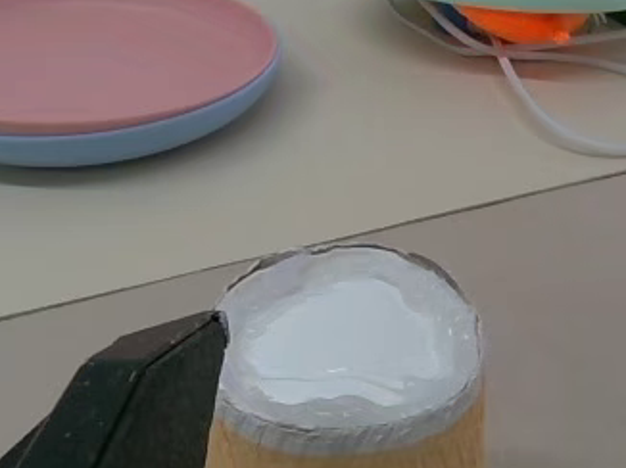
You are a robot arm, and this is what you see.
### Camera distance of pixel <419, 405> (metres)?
0.123 metres.

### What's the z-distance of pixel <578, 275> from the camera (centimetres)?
27.9 centimetres.

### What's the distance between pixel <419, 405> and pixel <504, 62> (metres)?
0.332 metres.

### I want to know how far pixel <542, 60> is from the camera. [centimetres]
44.5 centimetres.

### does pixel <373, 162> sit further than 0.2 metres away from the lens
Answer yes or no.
Yes.

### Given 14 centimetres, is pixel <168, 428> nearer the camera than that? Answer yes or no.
Yes.

